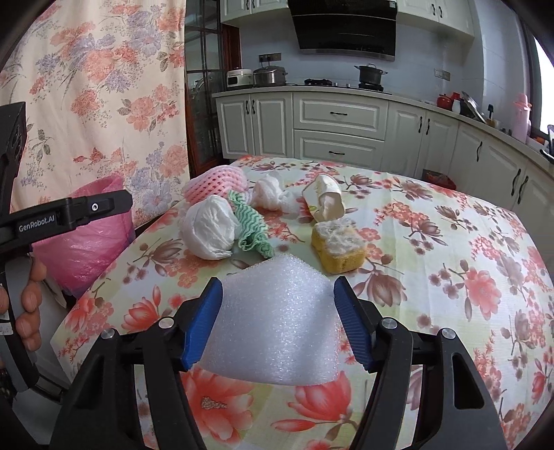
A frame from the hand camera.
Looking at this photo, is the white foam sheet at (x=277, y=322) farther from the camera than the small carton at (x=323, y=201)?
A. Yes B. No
B

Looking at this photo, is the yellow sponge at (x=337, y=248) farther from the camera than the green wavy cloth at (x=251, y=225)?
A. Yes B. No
B

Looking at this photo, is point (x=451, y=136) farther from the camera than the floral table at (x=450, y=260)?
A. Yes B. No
A

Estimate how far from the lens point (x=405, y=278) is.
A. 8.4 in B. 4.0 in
A

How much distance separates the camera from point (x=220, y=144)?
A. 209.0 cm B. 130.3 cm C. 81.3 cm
A

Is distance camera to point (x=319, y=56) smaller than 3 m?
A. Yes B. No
A

